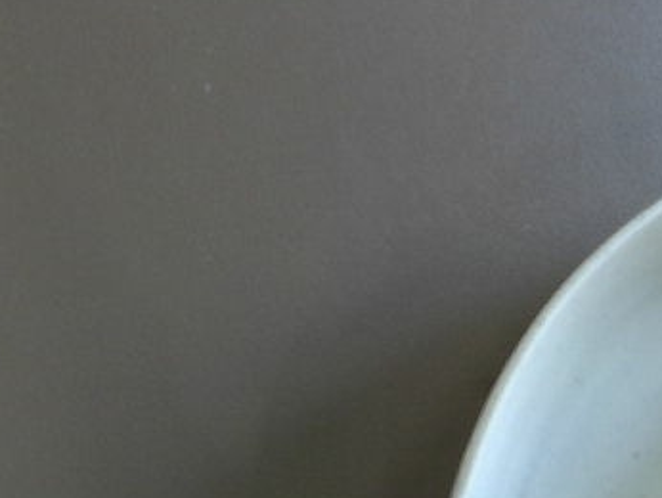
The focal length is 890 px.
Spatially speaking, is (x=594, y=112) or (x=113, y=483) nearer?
(x=113, y=483)

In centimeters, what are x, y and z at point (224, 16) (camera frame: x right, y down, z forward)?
(-2.0, -4.4, 16.8)

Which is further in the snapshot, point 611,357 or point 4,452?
point 611,357

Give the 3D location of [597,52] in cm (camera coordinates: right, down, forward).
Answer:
(5.7, -4.2, 18.6)

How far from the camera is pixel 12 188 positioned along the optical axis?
6.15 inches

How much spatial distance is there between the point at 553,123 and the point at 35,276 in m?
0.105

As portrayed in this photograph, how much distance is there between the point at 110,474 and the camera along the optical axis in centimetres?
15.6

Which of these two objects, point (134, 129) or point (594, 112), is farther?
point (594, 112)

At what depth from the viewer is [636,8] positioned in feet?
0.622

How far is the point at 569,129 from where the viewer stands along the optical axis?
18.3 cm

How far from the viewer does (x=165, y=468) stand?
0.517 feet

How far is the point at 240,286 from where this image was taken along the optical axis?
0.537 ft

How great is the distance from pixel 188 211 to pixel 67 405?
3.9cm

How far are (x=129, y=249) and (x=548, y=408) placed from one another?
0.084m

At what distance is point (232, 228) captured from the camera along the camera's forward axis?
0.540 feet

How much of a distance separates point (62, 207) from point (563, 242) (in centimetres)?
9.7

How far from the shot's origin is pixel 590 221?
0.598ft

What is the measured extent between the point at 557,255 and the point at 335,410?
0.055 metres

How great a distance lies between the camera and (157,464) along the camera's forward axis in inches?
6.20

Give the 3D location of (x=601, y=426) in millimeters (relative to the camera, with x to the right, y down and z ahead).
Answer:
(54, 35, 176)
